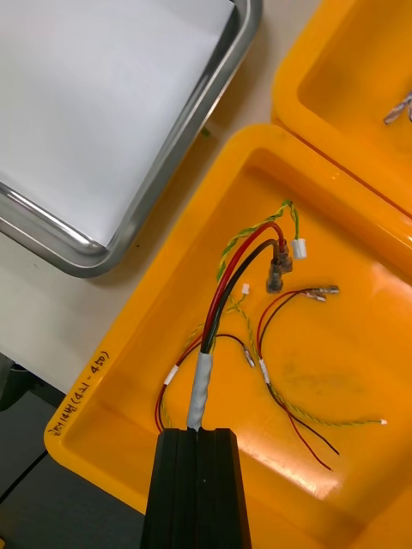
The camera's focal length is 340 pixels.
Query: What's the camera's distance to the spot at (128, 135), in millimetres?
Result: 277 mm.
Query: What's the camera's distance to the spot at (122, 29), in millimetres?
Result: 259 mm.
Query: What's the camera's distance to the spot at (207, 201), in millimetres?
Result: 221 mm.
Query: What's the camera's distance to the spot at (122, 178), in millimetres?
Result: 286 mm.
